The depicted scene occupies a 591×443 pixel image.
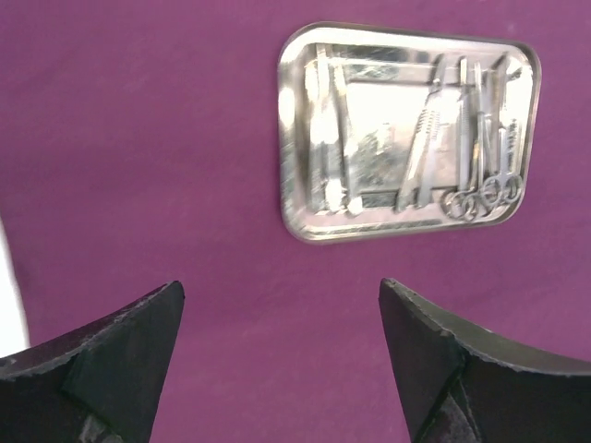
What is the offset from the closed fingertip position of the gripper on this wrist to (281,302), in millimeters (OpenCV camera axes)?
(-9, 42, 159)

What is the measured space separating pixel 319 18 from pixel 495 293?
0.323m

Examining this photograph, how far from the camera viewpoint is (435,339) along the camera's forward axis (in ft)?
0.299

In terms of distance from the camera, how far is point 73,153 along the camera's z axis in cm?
23.6

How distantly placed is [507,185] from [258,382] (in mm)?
303

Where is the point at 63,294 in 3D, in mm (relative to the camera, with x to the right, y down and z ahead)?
(-169, 50, 253)

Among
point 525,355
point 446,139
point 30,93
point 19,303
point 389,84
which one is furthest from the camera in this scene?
point 446,139

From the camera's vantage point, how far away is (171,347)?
13.3cm

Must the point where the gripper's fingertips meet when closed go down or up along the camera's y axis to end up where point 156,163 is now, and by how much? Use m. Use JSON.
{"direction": "up", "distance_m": 0.067}

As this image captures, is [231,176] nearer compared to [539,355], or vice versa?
[539,355]

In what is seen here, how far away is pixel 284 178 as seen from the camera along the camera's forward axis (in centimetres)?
28.0

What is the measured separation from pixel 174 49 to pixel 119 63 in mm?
37

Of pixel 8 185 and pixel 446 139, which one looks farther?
pixel 446 139

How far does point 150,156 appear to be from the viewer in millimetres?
251

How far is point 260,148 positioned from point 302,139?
0.033 metres

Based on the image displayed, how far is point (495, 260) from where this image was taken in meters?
0.373

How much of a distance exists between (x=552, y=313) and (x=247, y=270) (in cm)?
37.2

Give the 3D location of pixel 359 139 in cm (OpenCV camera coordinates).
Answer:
(4.8, -6.9, 29.5)

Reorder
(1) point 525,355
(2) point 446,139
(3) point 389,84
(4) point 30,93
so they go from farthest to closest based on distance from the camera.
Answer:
(2) point 446,139
(3) point 389,84
(4) point 30,93
(1) point 525,355

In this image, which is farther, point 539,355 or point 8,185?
point 8,185

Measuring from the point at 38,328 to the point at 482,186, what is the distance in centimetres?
38.8

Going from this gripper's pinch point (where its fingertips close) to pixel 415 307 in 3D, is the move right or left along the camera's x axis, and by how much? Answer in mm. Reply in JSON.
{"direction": "right", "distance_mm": 43}

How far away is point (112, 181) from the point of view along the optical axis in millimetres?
247

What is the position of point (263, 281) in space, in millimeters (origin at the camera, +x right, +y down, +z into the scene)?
(-31, 47, 298)

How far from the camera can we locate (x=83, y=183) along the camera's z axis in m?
0.242

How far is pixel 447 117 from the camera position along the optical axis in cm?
31.6

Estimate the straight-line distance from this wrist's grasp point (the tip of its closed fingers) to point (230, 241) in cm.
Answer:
14.2
